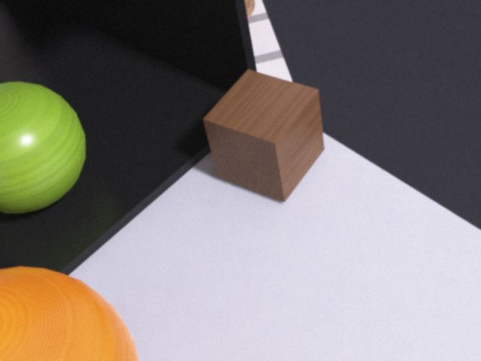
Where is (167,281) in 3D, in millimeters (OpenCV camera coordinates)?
(-32, 44, 334)

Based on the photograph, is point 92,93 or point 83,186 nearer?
point 83,186

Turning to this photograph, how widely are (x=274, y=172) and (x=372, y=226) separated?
1.94 inches

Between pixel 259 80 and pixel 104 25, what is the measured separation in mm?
140

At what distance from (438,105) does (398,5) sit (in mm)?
313

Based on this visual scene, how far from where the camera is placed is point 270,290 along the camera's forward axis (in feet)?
1.06

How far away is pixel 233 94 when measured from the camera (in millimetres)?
351

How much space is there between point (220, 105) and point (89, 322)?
0.13 m

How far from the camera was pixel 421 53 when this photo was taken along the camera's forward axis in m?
1.44

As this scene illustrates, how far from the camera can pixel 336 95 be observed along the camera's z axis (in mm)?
1393

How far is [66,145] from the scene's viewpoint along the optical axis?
0.34 metres

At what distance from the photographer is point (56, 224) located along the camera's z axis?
0.36 metres

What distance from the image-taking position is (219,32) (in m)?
0.37

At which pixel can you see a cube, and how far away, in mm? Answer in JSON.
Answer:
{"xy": [265, 134], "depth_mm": 330}

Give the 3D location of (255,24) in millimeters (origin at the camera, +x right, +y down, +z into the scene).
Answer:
(9, -92, 452)

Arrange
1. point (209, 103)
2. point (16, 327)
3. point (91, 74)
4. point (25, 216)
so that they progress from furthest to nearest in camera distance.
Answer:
point (91, 74) > point (209, 103) > point (25, 216) > point (16, 327)

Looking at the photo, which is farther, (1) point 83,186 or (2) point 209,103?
(2) point 209,103

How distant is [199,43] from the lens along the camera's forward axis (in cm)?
39.3
